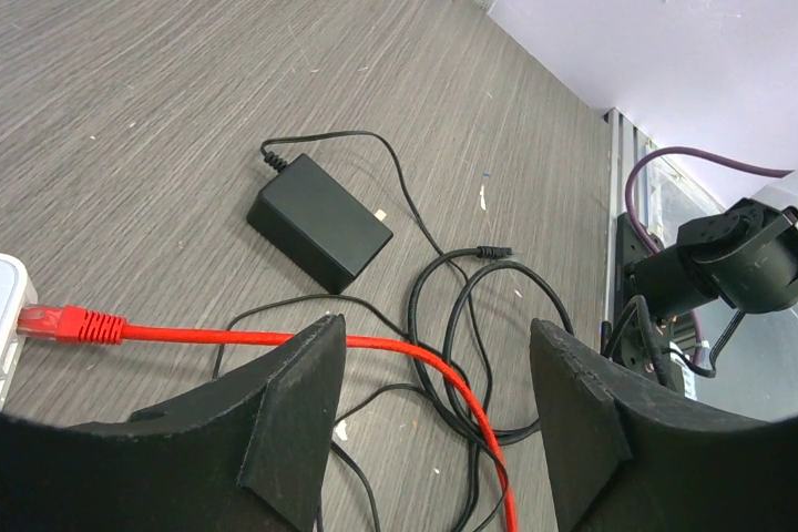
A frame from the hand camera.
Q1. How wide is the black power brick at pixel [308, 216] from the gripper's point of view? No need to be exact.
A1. 7 cm

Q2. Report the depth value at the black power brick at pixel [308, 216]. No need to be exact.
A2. 27 cm

